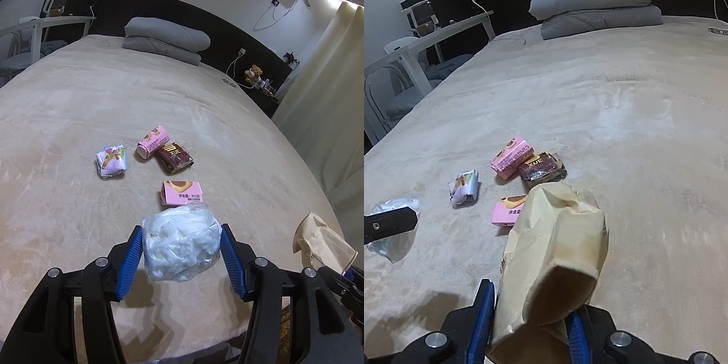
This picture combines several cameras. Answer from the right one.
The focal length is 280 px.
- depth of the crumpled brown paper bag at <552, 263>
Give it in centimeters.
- 8.1 centimeters
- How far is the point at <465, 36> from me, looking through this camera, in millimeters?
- 1848 millimeters
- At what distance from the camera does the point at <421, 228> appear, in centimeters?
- 38.7 centimeters
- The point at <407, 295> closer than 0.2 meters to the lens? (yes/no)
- no
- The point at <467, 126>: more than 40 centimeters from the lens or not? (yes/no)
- yes
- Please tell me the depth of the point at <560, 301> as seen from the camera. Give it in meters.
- 0.084 meters
